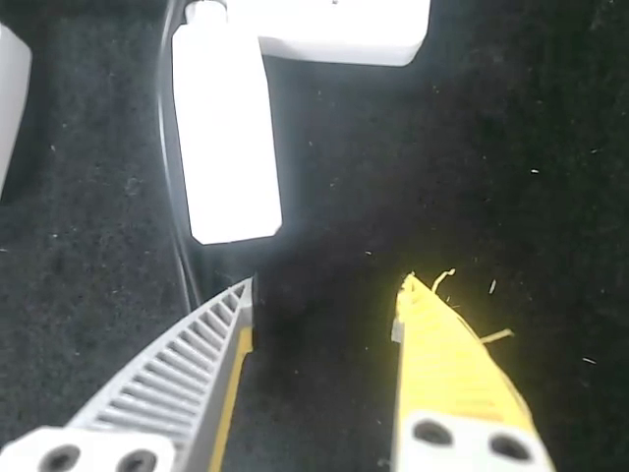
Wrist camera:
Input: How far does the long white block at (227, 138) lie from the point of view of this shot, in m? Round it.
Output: 0.10m
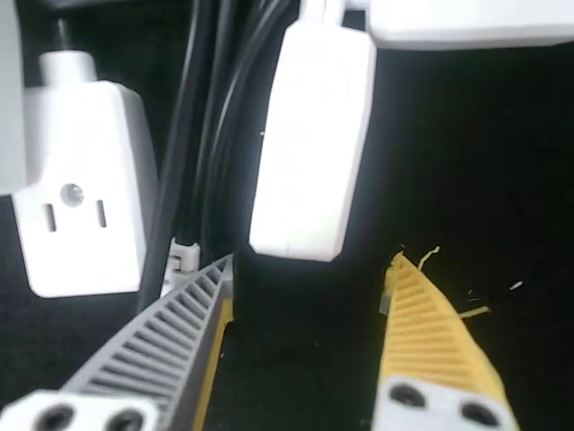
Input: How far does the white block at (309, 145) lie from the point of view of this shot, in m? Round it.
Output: 0.08m
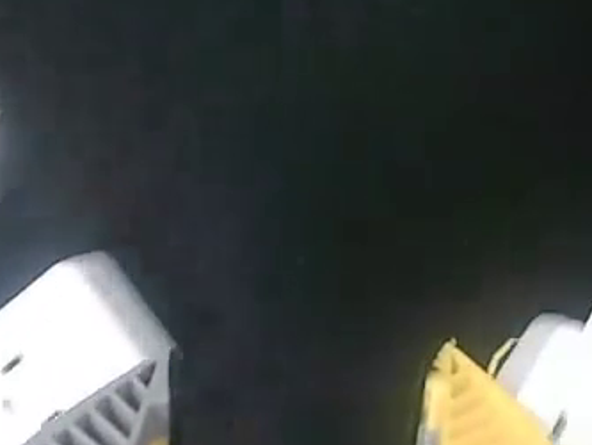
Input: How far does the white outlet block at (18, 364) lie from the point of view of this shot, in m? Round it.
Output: 0.14m
